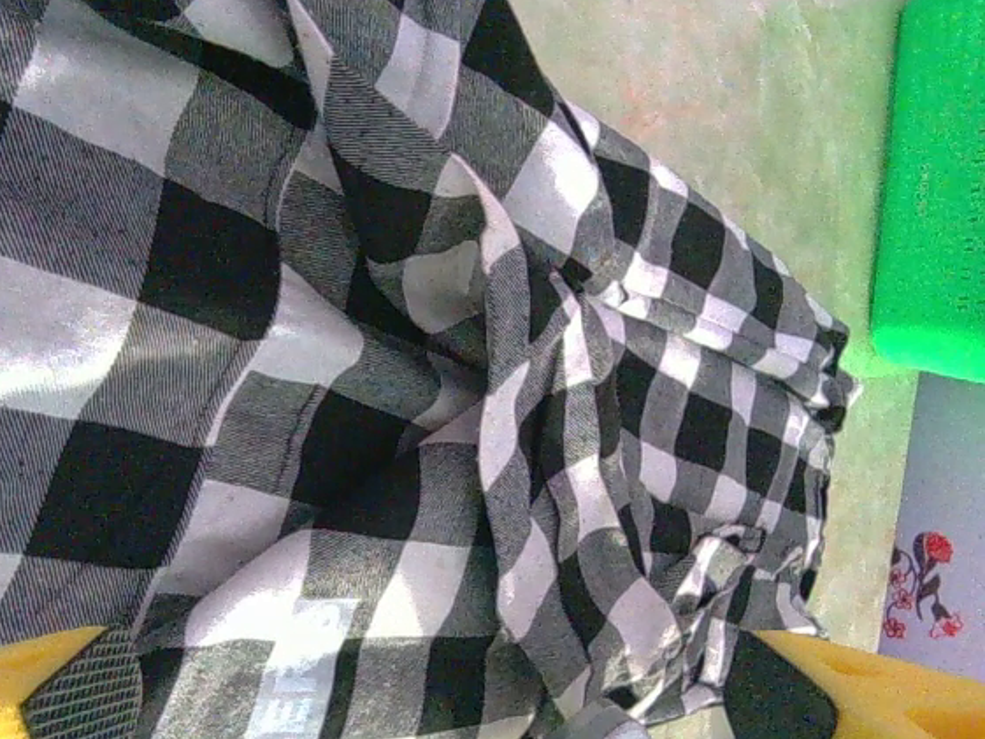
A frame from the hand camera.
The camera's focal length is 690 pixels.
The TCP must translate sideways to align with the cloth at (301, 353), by 42 millimeters left.
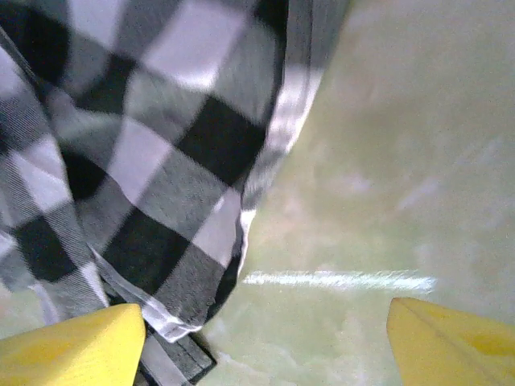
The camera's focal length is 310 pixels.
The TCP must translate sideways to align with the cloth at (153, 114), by 63 millimeters left.
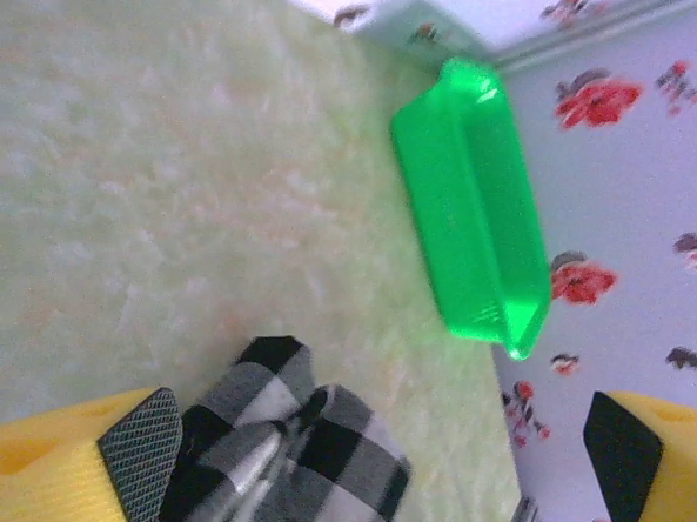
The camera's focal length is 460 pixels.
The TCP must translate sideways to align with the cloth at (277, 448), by 60 millimeters left.
